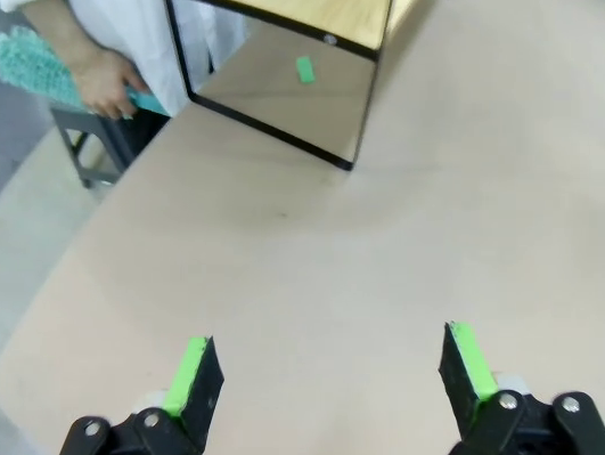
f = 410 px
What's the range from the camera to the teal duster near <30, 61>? 52.1 centimeters.
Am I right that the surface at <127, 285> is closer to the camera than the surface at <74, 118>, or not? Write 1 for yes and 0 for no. 1
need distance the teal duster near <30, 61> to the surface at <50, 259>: 95.3 centimeters.
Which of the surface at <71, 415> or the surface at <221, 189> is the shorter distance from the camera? The surface at <71, 415>.
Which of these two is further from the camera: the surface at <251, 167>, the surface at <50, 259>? The surface at <50, 259>.
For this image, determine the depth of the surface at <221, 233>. 38.5 centimeters.
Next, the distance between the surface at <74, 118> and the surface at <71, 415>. 100.6 centimeters.
